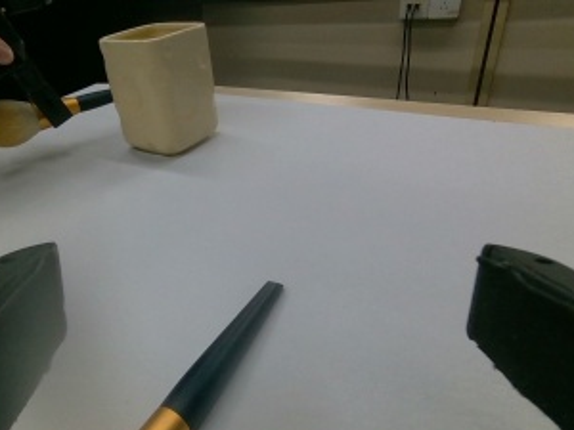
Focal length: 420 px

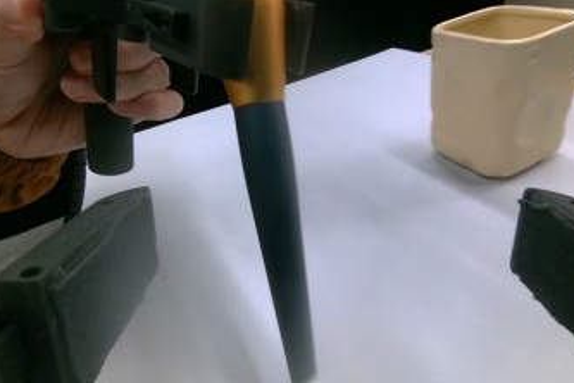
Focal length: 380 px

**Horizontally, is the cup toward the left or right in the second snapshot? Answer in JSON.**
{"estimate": "right"}

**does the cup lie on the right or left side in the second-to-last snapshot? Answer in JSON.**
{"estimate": "left"}

